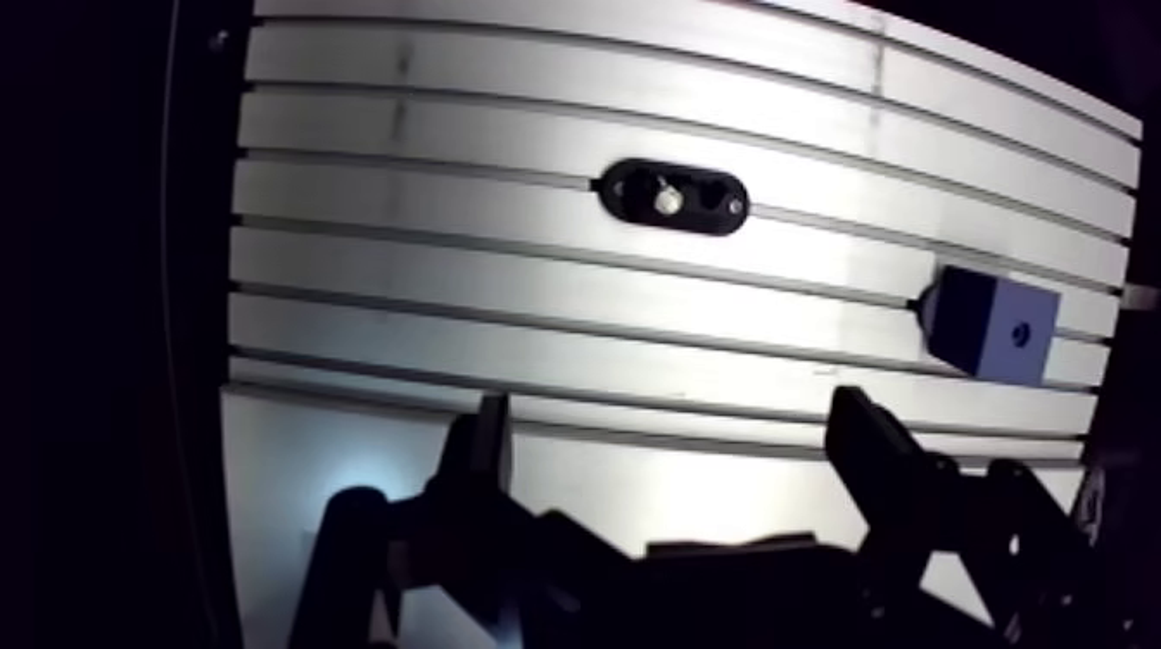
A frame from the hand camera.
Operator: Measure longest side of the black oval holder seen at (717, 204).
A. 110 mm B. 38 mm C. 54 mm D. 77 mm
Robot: A.
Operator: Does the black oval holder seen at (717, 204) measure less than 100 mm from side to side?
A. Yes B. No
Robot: A.
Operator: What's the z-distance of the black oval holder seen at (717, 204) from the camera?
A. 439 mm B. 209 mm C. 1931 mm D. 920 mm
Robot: A.
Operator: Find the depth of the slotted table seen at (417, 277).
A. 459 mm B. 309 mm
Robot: A.
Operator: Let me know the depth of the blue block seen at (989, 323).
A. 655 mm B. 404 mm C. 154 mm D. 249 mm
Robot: B.
